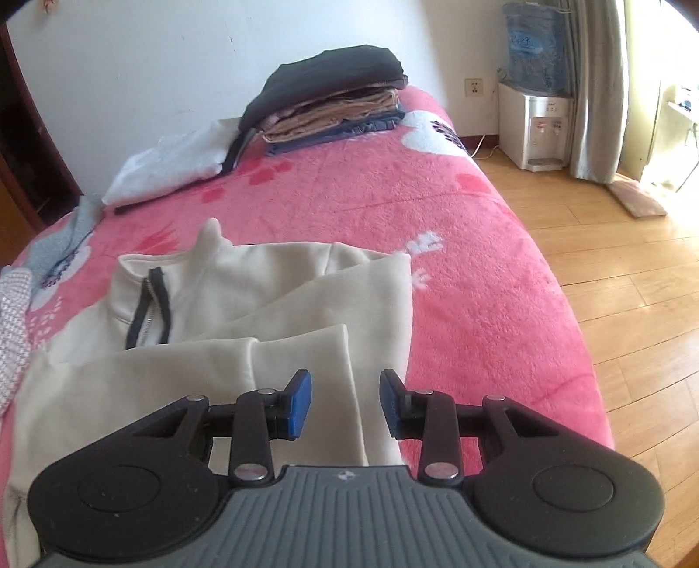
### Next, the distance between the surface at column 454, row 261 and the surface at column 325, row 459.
approximately 0.183 metres

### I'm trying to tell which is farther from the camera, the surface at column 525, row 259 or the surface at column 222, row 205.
the surface at column 222, row 205

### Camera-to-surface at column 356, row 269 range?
approximately 0.236 metres

